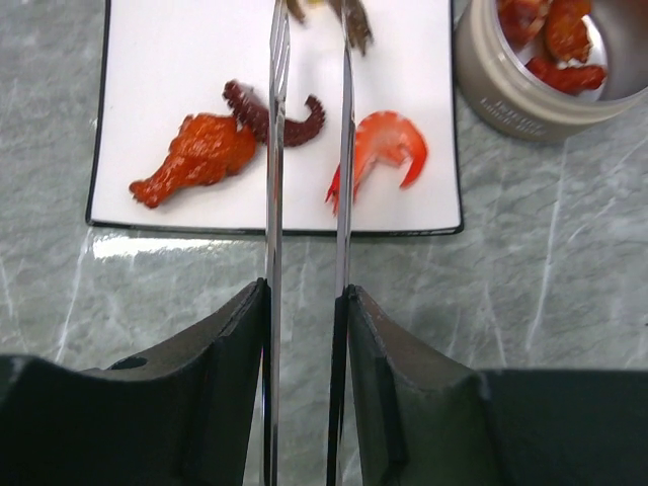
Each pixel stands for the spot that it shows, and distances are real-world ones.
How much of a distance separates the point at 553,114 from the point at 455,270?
0.106m

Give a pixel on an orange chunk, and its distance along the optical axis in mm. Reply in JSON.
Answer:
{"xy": [197, 154], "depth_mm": 212}

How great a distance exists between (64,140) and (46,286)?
0.090 m

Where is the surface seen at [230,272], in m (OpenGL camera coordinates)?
(-0.056, -0.017, -0.243)

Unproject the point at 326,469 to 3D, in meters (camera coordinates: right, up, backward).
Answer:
(0.002, -0.134, -0.235)

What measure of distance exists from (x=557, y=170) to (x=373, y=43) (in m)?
0.149

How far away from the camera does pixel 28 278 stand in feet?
0.767

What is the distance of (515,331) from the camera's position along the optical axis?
9.91 inches

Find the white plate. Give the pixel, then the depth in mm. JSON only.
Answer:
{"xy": [153, 61], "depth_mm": 238}

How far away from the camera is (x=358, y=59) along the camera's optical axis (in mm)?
250

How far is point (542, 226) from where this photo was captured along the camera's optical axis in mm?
260

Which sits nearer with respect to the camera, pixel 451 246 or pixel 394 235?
pixel 394 235

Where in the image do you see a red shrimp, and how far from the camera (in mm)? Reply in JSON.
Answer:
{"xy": [380, 147], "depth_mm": 235}

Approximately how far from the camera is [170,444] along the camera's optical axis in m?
0.061

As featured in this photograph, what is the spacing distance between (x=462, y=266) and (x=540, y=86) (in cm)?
11.1

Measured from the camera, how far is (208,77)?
241mm

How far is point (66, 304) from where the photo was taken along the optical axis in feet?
0.767

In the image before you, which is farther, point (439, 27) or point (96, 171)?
point (439, 27)

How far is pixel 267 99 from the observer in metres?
0.243

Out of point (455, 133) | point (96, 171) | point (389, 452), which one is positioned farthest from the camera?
point (455, 133)
